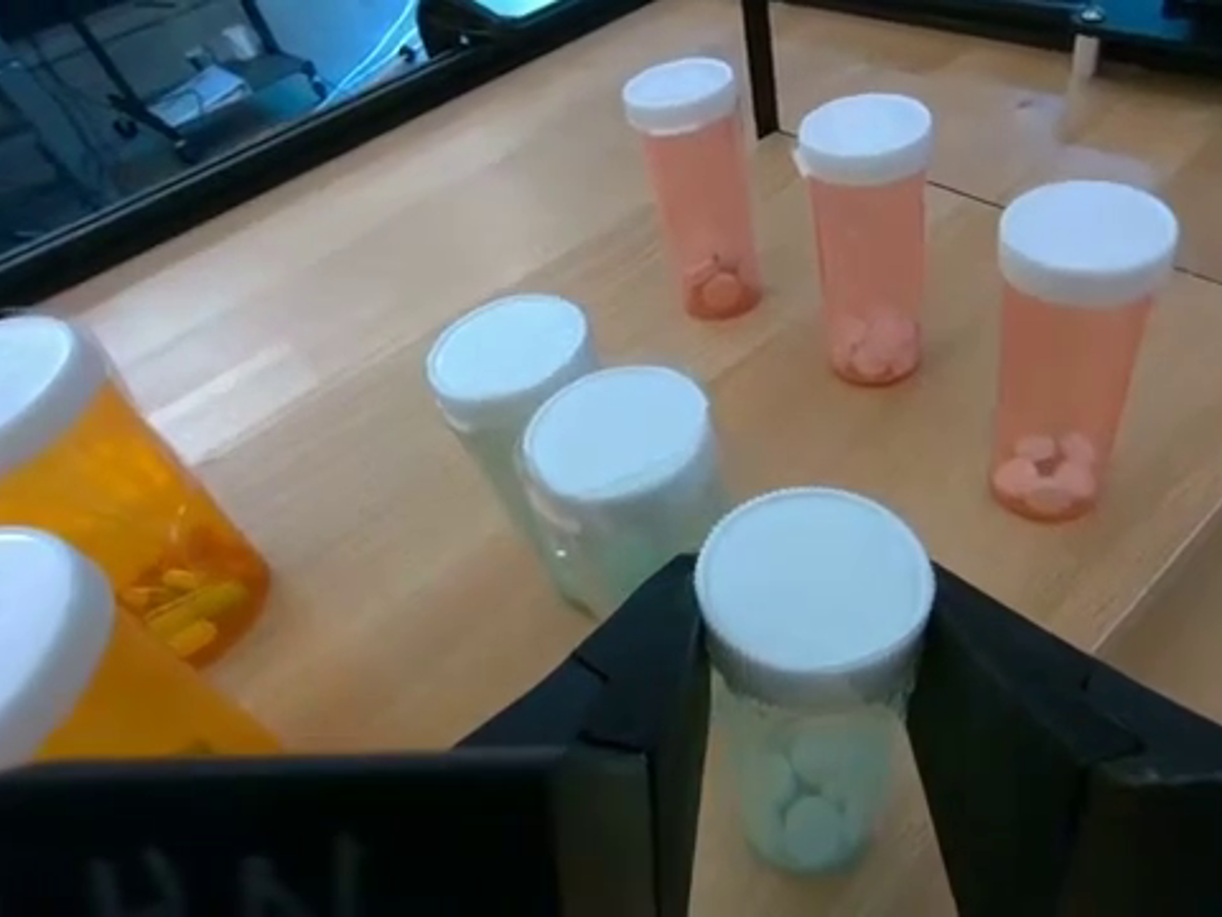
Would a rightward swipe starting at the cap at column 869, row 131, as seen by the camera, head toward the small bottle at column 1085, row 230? Yes.
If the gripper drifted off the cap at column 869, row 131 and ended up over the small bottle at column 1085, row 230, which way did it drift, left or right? Right.
